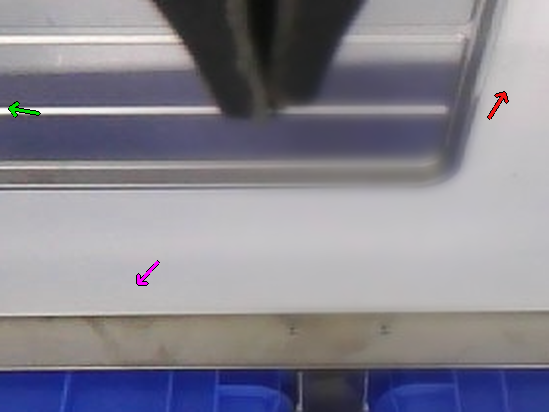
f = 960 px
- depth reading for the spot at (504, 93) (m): 0.416
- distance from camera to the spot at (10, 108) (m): 0.424
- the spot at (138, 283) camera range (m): 0.564
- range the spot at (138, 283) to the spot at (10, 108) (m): 0.168
